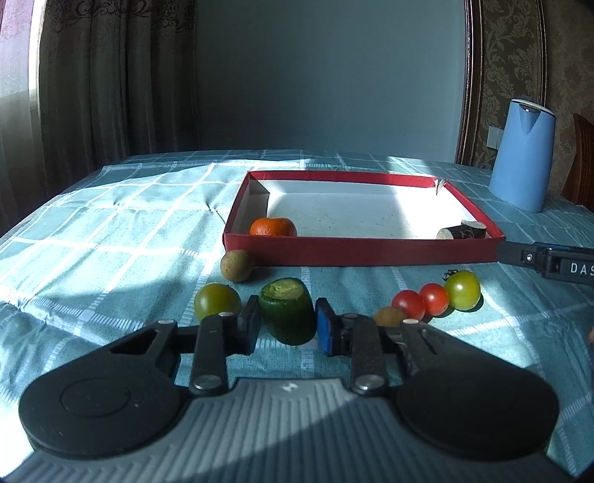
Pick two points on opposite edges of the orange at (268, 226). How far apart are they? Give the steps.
Physical span: about 4.1 cm
Opposite edges: (251, 226), (295, 227)
Apparent span = sqrt((295 - 251)^2 + (227 - 226)^2) = 44 px
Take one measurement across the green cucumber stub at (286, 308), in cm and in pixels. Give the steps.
Physical span: about 3.6 cm
Opposite edges: (281, 279), (294, 345)
Apparent span = sqrt((294 - 281)^2 + (345 - 279)^2) = 67 px
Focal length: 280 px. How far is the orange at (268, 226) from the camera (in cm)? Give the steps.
Distance from the camera = focal length * physical span / apparent span = 280 * 4.1 / 44 = 26.1 cm
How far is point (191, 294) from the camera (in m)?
0.218
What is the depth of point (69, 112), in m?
0.627
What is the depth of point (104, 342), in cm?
15.8
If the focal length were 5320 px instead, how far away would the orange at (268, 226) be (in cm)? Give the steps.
Distance from the camera = focal length * physical span / apparent span = 5320 * 4.1 / 44 = 495.7 cm
